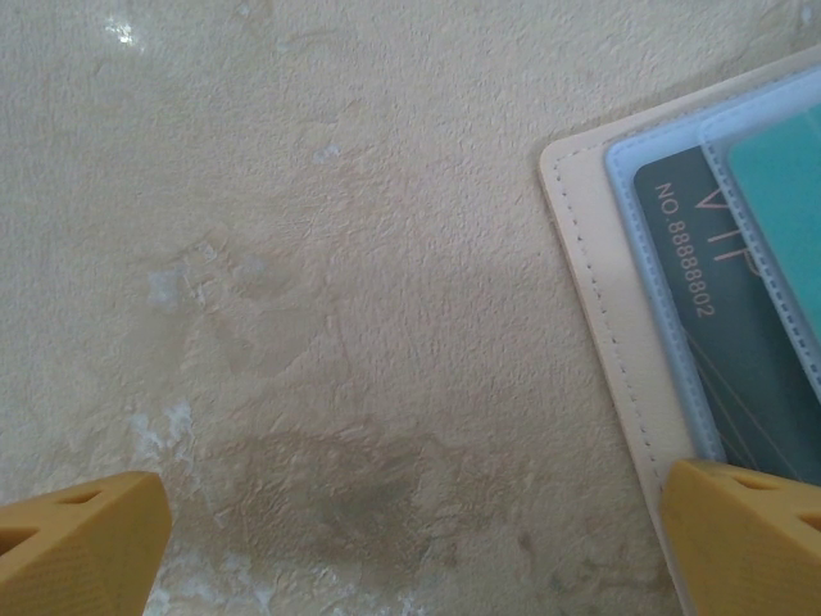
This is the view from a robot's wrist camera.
Please say whether the lighter teal card near (783, 193) lies to the right of the robot's hand. Return a boolean.
true
So if I just push forward from here, do I pass within 1 in of the dark teal card near (731, 335)? Return a boolean.
false
Estimate the camera's range to the dark teal card near (731, 335).
4 in
Seen from my wrist camera, is the lighter teal card near (783, 193) above or below my line, and how far?
up by 2 in
